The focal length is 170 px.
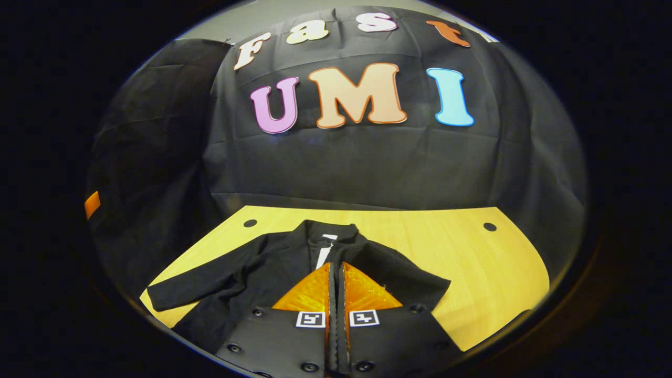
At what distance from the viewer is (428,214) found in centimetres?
52.3

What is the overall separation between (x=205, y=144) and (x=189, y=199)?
42.3 cm

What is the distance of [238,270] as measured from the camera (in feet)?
1.079

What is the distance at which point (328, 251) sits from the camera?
411 mm

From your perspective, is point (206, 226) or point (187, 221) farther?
point (206, 226)

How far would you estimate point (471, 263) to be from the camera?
0.279 meters

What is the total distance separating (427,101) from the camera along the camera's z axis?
0.459m

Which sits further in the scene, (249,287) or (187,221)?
(187,221)

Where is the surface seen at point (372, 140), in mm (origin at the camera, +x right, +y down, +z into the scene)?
(154, -285, 612)

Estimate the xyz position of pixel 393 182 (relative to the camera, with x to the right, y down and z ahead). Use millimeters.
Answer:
(245, -104, 662)

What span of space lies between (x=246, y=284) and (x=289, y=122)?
0.716 m

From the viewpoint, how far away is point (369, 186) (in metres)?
0.702

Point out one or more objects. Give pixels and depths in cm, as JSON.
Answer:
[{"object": "jacket", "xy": [252, 273], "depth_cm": 33.9}, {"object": "booth wall", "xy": [367, 168], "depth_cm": 67.0}, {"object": "table", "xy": [472, 252], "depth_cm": 31.0}]

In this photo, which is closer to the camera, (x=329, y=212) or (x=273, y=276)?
(x=273, y=276)

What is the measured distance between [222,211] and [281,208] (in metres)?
0.673

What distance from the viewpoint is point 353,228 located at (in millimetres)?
472

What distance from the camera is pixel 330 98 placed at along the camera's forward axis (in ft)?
1.870

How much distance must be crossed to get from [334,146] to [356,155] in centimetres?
10.2
